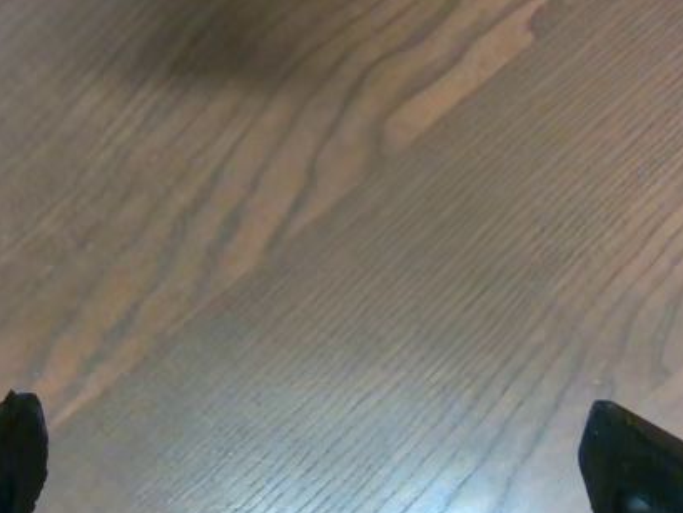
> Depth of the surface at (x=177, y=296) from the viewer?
274 millimetres
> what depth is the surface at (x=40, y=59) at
271 millimetres
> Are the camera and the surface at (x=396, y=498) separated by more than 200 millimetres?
Yes
